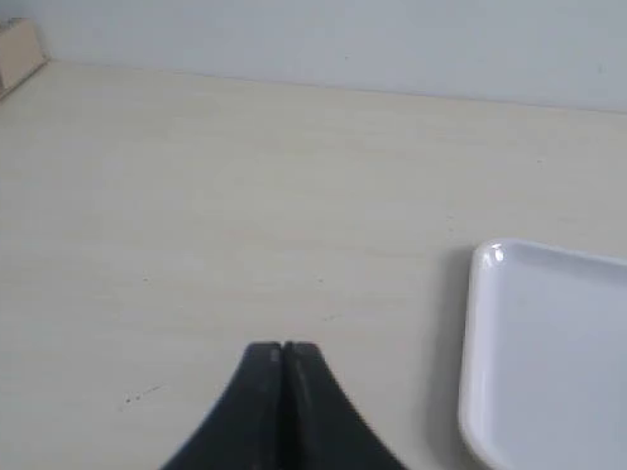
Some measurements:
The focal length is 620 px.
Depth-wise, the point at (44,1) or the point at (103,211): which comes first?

The point at (103,211).

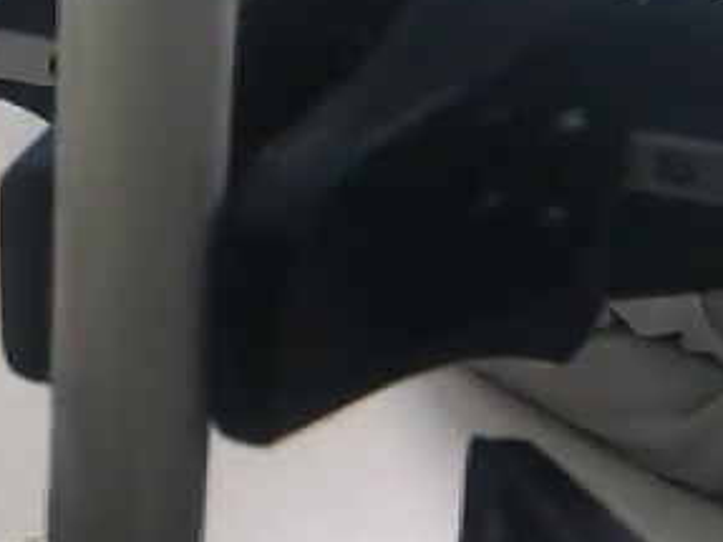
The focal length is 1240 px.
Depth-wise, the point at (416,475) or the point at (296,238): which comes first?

The point at (296,238).

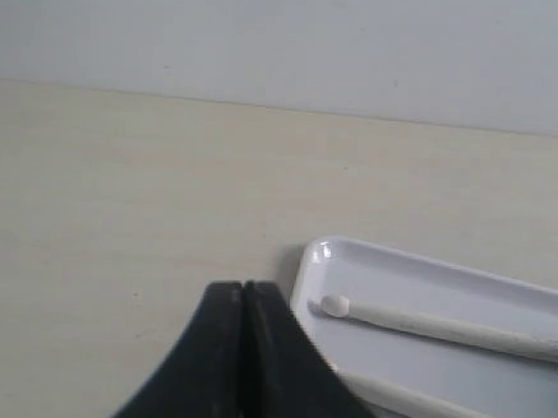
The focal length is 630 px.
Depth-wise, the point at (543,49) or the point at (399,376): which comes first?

The point at (399,376).

